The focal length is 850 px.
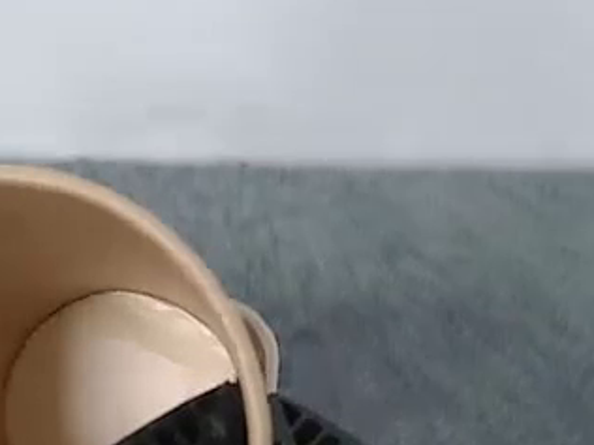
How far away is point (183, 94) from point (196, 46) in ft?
0.103

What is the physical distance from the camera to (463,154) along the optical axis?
417mm

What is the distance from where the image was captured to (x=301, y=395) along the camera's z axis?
14.03 inches

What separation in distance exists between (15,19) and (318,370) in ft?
0.644

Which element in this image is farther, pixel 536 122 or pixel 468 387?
pixel 536 122

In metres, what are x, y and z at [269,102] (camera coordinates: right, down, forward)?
(-0.013, -0.056, 0.396)

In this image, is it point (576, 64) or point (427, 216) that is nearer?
point (576, 64)

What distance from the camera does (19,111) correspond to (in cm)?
41.0

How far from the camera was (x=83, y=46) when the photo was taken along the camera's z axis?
0.374 metres

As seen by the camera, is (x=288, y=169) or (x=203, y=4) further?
(x=288, y=169)

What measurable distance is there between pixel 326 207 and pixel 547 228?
10.6 cm

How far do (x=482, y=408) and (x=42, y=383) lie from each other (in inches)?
8.49

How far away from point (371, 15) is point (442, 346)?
0.474ft

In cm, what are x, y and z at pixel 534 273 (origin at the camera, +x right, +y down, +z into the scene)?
(11.0, 2.3, 38.8)

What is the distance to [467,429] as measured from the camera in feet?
1.141

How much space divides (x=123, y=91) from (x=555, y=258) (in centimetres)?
21.5

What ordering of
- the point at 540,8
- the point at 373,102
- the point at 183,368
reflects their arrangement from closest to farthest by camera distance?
1. the point at 183,368
2. the point at 540,8
3. the point at 373,102

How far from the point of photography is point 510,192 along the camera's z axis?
414 mm

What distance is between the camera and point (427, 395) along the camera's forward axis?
0.356 metres

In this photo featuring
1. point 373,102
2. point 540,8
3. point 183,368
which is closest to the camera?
point 183,368

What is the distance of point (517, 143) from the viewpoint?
40.9cm

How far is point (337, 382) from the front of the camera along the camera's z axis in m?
0.360

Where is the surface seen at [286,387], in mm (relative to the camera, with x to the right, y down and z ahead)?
(-4, 70, 358)
